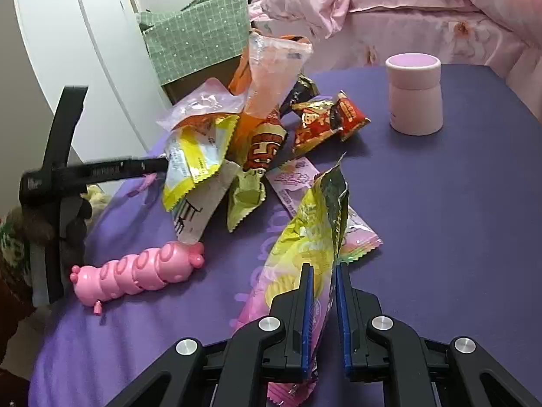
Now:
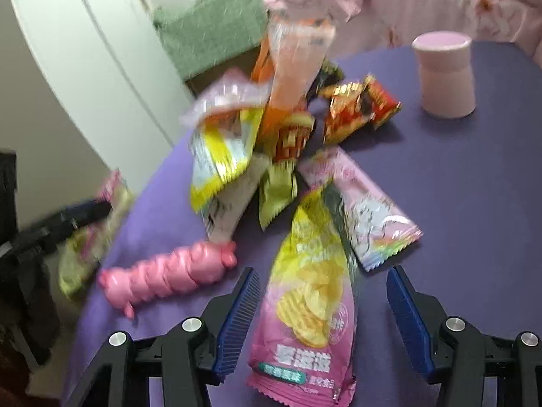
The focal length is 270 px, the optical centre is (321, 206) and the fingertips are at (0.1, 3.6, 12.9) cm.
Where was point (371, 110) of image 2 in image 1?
[340, 123]
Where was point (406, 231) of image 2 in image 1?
[367, 238]
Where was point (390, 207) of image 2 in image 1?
[353, 215]
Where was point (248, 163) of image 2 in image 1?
[220, 168]
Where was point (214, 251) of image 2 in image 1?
[182, 250]
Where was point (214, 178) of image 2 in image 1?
[187, 180]
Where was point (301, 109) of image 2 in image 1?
[274, 119]
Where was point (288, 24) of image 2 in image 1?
[268, 38]
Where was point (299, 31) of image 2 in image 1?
[278, 45]
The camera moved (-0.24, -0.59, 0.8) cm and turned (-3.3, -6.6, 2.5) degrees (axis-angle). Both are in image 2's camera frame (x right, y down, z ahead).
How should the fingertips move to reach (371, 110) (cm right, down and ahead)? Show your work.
Match in image 1: (340, 123)
Lens distortion: small
With the camera's turn undone = (340, 123) rotated by (3.3, 6.6, -2.5) degrees = (368, 103)
Shift in y = 103 - 110 = -7 px, too small to triangulate
Depth ≈ 21.3 cm
Right of the camera ≈ 4.2 cm
Down from the camera ≈ -8.0 cm
From the fingertips = (right, down, depth) - fingertips = (4.2, -8.0, 21.3) - (0.1, 3.6, 12.9) = (4.1, -11.6, 8.4) cm
Is that point where the fingertips would close? no
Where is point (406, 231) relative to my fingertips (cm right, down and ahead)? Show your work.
Match in image 1: (367, 238)
Lens distortion: small
With the camera's turn undone = (367, 238) rotated by (3.3, 6.6, -2.5) degrees = (401, 220)
Shift in y = 220 - 231 = -11 px
Pixels from centre = 220 - 206 = 14 px
Depth = (focal length · move down - pixels from centre · move ahead) / shift = (270 · (-0.59) - 14 · 0.8) / (-11) = (-159.3 - 11.2) / (-11) = -170.5 / (-11) = 15.5 cm
Right of the camera = (x - centre x) · depth / focal length = (406 - 321) · 15.5 / 270 = 4.9 cm
Down from the camera = (y - centre y) · depth / focal length = (231 - 206) · 15.5 / 270 = 1.4 cm
From the fingertips = (right, down, depth) - fingertips = (4.9, 1.4, 15.5) - (0.1, 3.6, 12.9) = (4.8, -2.2, 2.6) cm
Is that point where the fingertips would close? no
